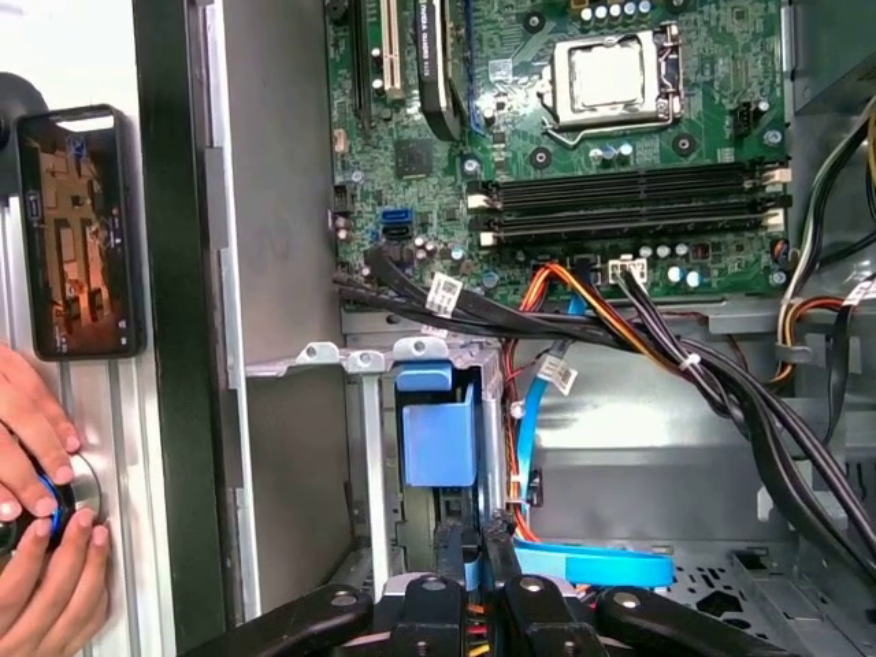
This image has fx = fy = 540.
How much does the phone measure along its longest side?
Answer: 16.4 cm
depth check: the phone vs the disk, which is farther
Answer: the phone
